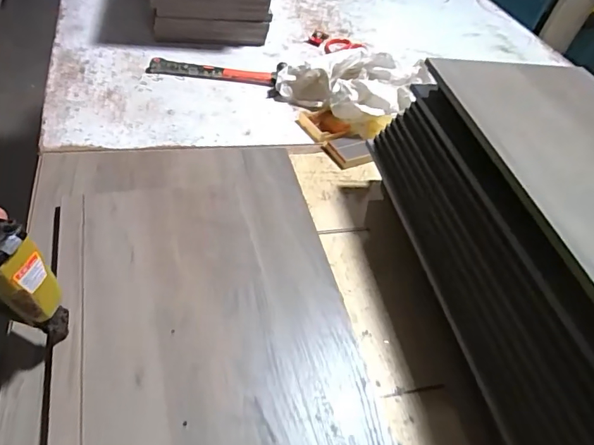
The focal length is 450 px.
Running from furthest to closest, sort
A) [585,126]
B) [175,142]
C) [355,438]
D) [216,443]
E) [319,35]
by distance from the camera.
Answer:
[319,35] > [175,142] > [585,126] > [355,438] > [216,443]

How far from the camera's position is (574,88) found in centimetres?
58.0

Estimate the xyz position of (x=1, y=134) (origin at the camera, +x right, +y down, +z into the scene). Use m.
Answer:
(-1.265, -0.375, 1.841)

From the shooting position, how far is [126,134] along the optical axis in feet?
2.29

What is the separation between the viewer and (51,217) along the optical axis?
0.57 m

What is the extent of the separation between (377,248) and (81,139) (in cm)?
47.6

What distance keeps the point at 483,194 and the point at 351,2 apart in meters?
0.90

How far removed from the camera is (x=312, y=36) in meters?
1.01

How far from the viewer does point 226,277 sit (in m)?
0.53

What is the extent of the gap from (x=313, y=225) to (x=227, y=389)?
0.889 ft

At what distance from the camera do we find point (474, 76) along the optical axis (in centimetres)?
56.4

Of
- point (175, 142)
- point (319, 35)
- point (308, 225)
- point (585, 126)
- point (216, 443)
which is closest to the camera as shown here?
point (216, 443)

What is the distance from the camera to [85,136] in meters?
0.68

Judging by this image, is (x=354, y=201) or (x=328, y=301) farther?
(x=354, y=201)

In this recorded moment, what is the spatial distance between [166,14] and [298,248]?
1.898ft

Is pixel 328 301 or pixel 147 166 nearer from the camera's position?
pixel 328 301

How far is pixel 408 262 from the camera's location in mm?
614

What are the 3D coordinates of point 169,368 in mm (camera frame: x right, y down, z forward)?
(-128, 146, 440)

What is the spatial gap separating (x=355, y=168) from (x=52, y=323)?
1.638 feet

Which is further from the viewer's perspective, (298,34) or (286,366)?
(298,34)

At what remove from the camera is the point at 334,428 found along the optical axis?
450 mm

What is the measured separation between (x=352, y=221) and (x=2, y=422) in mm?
484

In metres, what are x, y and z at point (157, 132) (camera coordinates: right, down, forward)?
(-0.227, -0.146, 0.713)
